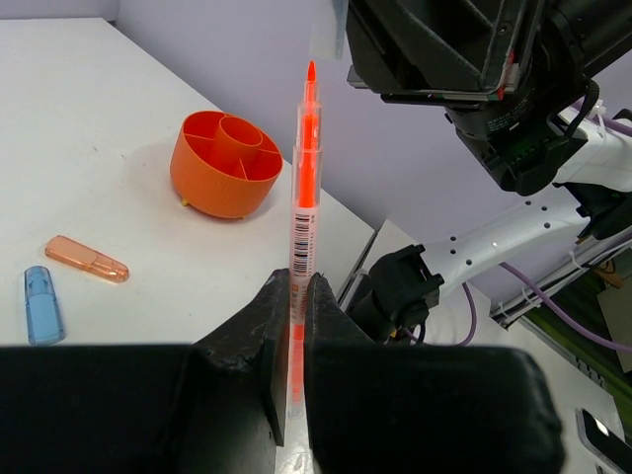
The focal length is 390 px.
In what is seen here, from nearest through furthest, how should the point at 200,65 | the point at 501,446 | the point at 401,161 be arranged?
the point at 501,446, the point at 401,161, the point at 200,65

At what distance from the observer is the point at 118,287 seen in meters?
0.425

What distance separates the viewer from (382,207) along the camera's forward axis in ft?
2.581

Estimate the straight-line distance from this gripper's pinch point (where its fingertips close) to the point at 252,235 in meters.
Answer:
0.444

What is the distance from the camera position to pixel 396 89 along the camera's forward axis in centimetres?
17.7

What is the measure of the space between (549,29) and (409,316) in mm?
322

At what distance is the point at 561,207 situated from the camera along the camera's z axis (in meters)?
0.444

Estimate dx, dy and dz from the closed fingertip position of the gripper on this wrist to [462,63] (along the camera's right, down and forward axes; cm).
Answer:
(6.4, -8.7, 0.4)

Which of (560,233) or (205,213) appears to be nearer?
(560,233)

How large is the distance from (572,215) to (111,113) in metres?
0.657

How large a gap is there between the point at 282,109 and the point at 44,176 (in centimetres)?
43.6

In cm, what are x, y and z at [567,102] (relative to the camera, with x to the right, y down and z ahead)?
(16.7, -9.2, 25.5)

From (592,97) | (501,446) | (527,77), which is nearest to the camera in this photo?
(501,446)

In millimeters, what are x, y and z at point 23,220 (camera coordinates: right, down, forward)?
(-320, -22, 419)

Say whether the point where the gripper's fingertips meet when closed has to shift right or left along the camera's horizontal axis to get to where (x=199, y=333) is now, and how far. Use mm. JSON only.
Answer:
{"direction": "left", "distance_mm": 125}

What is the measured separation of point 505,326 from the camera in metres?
0.769

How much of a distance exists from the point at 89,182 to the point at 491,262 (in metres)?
0.514

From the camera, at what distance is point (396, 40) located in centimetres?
14.9

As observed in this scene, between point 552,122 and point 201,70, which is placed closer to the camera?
point 552,122

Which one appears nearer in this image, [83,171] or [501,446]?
[501,446]

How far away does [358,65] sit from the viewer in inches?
6.67

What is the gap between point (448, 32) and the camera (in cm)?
15.8

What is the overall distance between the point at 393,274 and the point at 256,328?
0.400 meters

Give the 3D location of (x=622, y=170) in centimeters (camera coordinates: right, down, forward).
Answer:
(29.9, -6.8, 37.3)

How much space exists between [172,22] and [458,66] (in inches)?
30.93

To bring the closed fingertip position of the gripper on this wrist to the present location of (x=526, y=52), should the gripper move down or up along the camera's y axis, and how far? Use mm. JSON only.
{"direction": "up", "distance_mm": 100}

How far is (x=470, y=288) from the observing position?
0.786 metres
